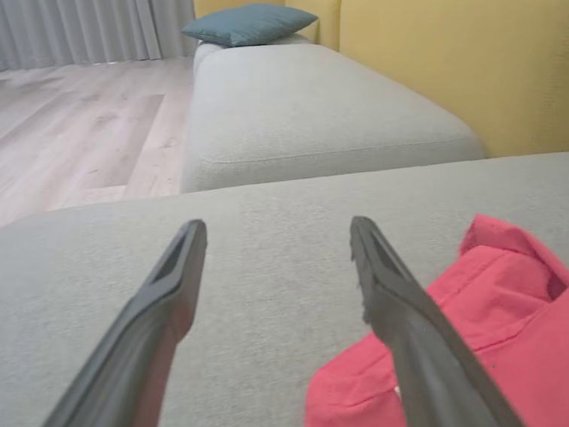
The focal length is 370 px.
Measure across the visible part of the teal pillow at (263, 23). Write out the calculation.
True size ~ 65.7 cm
Edge pixels: (183, 32), (317, 17)
Apparent size = sqrt((317 - 183)**2 + (32 - 17)**2) = 135 px
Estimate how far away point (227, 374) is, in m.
0.229
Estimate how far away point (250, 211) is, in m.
0.399
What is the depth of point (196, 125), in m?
0.769
